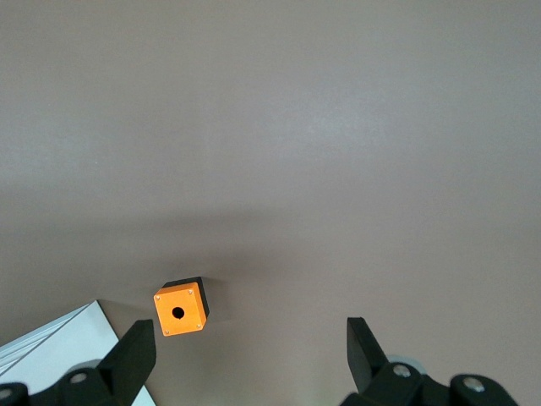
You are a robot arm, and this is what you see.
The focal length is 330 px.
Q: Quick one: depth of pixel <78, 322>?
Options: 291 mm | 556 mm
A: 556 mm
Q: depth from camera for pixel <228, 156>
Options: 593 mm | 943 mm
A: 593 mm
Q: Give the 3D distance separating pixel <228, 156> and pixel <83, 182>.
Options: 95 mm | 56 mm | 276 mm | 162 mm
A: 276 mm
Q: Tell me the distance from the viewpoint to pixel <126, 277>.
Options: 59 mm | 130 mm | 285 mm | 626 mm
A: 626 mm
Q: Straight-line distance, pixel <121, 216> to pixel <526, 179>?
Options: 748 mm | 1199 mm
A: 748 mm
